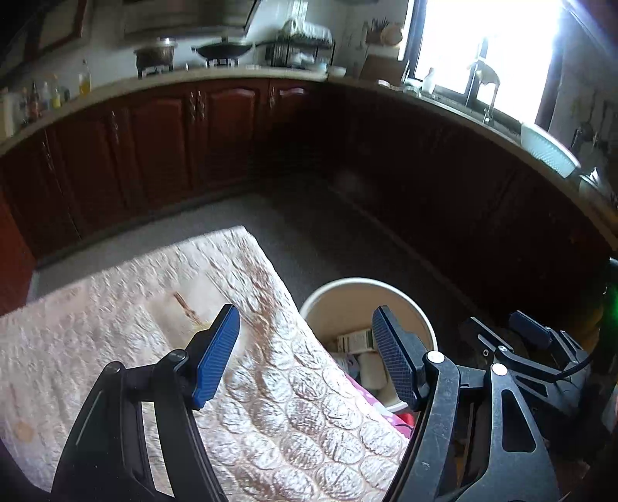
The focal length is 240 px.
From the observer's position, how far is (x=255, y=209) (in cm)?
131.7

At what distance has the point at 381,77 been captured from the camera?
1.286 metres

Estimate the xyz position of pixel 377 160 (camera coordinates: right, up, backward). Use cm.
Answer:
(35.5, 46.5, -108.8)

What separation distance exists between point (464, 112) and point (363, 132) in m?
0.685

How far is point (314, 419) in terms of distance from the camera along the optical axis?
17.8 centimetres

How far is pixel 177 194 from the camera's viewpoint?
1.103 meters

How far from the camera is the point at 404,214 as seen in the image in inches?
41.69

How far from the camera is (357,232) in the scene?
50.79 inches

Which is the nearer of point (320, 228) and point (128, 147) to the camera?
point (128, 147)

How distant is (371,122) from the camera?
1.021m

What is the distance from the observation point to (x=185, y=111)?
33.32 inches

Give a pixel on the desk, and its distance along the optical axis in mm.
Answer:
(115, 347), 200 mm

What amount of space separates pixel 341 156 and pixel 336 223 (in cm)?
38.5

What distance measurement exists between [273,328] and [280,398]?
0.077 m

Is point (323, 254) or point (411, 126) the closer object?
point (411, 126)

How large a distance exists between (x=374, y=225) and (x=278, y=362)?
1201 mm

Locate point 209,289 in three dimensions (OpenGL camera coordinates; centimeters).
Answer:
(-12.1, -4.4, -28.3)

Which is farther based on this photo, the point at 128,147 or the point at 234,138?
the point at 234,138
